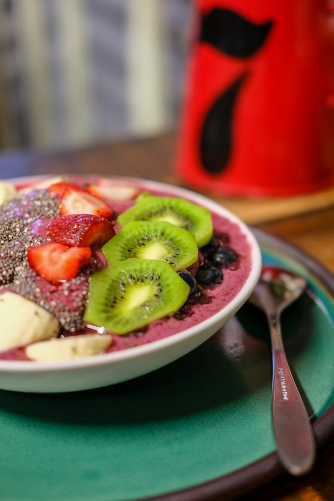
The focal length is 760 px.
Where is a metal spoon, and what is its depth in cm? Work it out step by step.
Position in the image: (283, 382)
Edge pixels: (273, 268), (297, 474)
Size in pixels = √((297 − 273)² + (474 − 268)²) = 207 px
Physical size ≈ 9.7 cm
Depth = focal length × physical size / size in pixels = 760 × 9.7 / 207 = 35.6 cm
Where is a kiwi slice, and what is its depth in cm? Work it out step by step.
Position in the image: (134, 295)
Edge pixels: (87, 308), (183, 281)
Size in pixels = √((183 − 87)² + (308 − 281)²) = 100 px
Physical size ≈ 4.9 cm
Depth = focal length × physical size / size in pixels = 760 × 4.9 / 100 = 37.2 cm
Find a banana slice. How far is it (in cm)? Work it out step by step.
Position in the image: (68, 347)
Edge pixels: (25, 353), (112, 340)
Size in pixels = √((112 − 25)² + (353 − 340)²) = 88 px
Physical size ≈ 3.9 cm
Depth = focal length × physical size / size in pixels = 760 × 3.9 / 88 = 33.7 cm
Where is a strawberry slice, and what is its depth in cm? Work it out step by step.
Position in the image: (80, 230)
Edge pixels: (47, 230), (114, 230)
Size in pixels = 114 − 47 = 67 px
Physical size ≈ 3.4 cm
Depth = focal length × physical size / size in pixels = 760 × 3.4 / 67 = 38.6 cm
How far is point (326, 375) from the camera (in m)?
0.38
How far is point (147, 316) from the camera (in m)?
0.36
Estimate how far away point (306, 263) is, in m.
0.48
